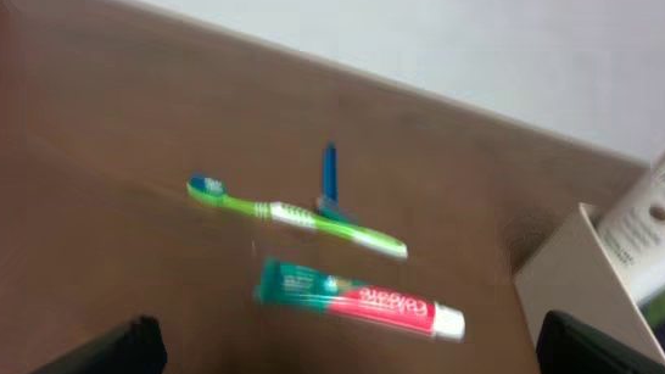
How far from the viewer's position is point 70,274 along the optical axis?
0.247 m

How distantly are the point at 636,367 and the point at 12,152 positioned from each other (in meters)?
0.392

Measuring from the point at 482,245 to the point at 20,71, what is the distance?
0.476 metres

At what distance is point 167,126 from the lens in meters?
0.383

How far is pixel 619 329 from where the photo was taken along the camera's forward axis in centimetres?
22.1

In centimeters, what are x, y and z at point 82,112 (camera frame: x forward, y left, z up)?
(36.6, 22.9, 6.8)

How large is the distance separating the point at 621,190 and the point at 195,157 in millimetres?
541

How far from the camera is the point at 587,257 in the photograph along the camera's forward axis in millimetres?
258

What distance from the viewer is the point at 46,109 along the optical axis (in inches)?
14.10

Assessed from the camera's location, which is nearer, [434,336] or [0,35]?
[434,336]

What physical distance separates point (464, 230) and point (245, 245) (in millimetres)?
206

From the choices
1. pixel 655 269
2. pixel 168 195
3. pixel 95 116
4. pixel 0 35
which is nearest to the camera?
pixel 655 269

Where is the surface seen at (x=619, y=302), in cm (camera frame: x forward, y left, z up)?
(22.5, -16.8, -6.8)

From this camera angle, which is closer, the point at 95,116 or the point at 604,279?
the point at 604,279

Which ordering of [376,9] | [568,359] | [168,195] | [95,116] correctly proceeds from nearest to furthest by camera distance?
1. [568,359]
2. [168,195]
3. [95,116]
4. [376,9]

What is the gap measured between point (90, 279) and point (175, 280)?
5.0 centimetres

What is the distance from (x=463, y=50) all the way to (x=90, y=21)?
19.23 inches

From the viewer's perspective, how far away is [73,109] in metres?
0.368

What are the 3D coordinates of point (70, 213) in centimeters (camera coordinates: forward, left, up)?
(28.1, 18.5, -1.9)

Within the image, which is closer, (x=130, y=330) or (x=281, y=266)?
(x=130, y=330)

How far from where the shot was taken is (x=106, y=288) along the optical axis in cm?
24.6

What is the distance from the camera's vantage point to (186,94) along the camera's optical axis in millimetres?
432

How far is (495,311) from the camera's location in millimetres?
308
